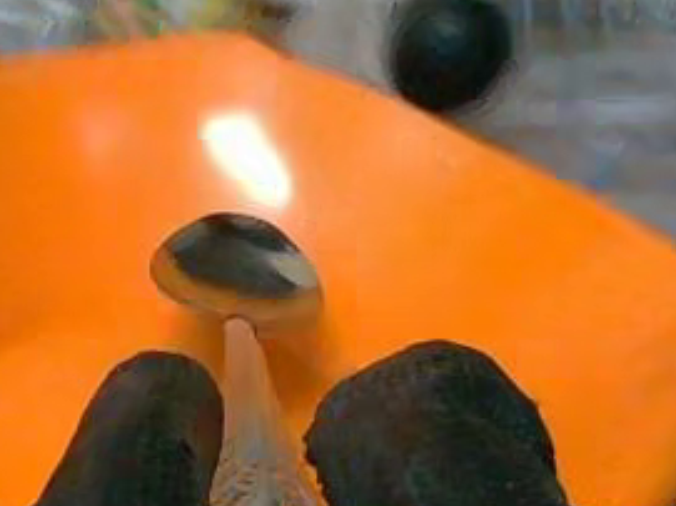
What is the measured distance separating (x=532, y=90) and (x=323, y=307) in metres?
0.20

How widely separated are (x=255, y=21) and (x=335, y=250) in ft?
0.92

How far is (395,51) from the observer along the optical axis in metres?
0.39

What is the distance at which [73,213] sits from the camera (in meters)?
0.25

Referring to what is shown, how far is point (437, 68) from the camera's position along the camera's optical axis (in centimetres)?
38.1

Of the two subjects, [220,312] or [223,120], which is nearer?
[220,312]

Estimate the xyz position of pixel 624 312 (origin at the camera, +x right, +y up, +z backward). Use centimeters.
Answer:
(5.5, -1.2, -20.5)

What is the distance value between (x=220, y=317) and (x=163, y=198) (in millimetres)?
46

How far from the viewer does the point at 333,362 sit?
24.1cm

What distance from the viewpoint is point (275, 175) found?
267mm

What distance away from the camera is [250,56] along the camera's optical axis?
0.27 metres

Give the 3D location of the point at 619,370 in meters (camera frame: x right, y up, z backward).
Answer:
(0.051, -0.022, -0.192)

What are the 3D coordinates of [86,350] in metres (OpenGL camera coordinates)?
(-0.062, -0.024, -0.240)

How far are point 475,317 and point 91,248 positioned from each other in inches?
3.84

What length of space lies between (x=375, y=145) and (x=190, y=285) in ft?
0.21

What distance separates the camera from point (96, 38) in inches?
19.40

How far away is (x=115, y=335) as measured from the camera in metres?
0.25

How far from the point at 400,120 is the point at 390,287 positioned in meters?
0.05

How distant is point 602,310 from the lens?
0.685 ft
